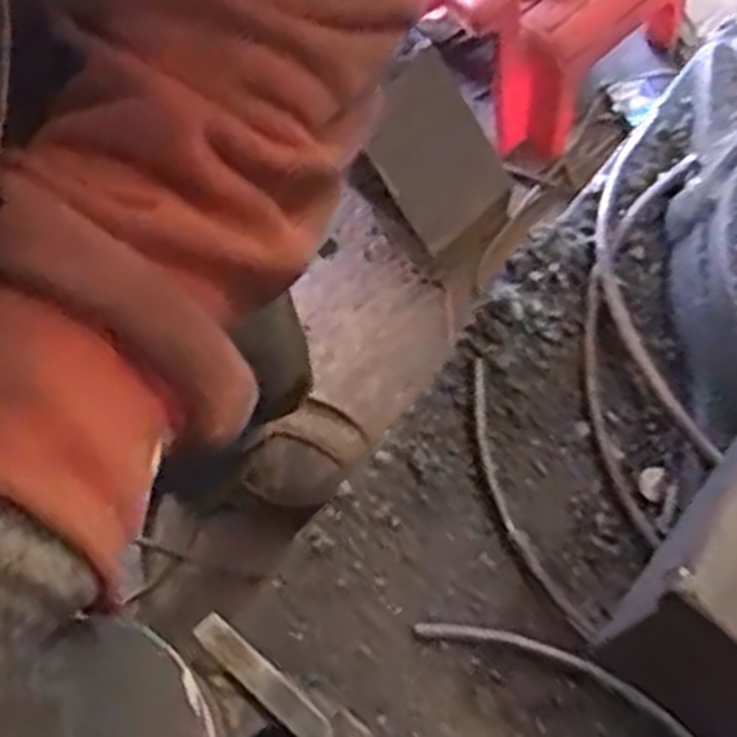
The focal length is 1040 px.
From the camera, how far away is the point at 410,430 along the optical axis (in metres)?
0.40

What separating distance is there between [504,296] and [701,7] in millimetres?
1327

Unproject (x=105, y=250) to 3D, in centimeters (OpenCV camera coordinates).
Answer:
(-6.2, -2.8, 24.2)

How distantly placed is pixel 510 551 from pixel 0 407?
0.672ft

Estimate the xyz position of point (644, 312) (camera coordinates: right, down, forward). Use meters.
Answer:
(0.106, -0.022, 0.408)

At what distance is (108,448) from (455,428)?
17.0 cm

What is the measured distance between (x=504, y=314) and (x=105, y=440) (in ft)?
0.62

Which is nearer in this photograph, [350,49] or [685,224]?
[350,49]

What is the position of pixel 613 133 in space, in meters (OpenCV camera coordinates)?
(0.332, -0.320, 1.417)

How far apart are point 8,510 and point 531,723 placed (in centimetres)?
21.0

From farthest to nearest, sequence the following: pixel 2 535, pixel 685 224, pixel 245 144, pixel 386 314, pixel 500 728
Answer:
1. pixel 386 314
2. pixel 685 224
3. pixel 500 728
4. pixel 245 144
5. pixel 2 535

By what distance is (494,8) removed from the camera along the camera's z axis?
1.20 metres

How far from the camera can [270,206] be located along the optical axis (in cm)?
27.7

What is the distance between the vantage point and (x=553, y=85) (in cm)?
133.3

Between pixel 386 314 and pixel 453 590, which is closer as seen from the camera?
pixel 453 590

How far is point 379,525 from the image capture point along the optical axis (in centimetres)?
38.6

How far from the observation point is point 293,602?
0.38 m

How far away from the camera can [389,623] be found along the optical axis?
1.231 feet

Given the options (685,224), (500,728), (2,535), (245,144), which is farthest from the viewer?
(685,224)

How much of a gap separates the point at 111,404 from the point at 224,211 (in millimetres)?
57

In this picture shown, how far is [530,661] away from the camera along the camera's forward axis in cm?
37.1

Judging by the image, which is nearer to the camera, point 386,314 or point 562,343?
point 562,343

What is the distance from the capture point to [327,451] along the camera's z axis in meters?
1.25
